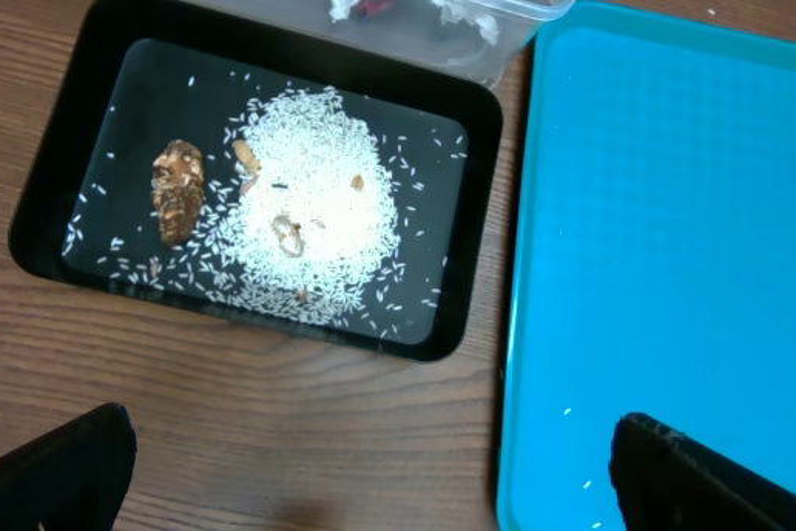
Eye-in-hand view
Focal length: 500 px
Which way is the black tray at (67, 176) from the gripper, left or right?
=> Left
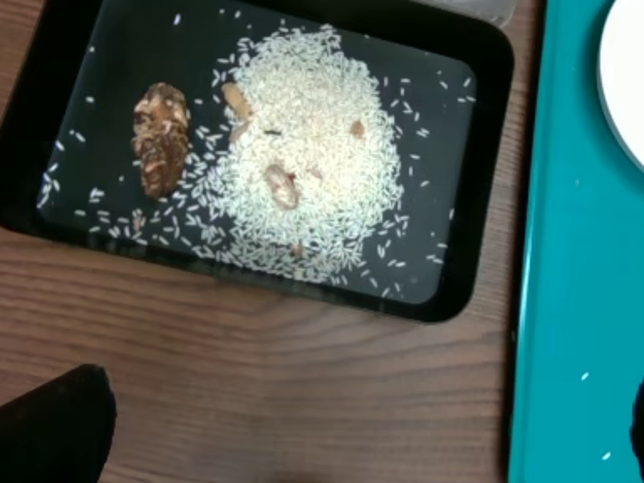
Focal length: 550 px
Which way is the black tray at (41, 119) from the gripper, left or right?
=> Left
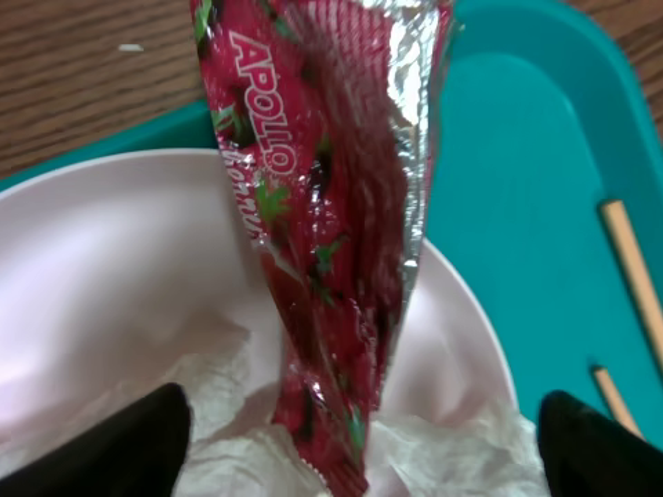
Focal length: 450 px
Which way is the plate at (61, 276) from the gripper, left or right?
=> Left
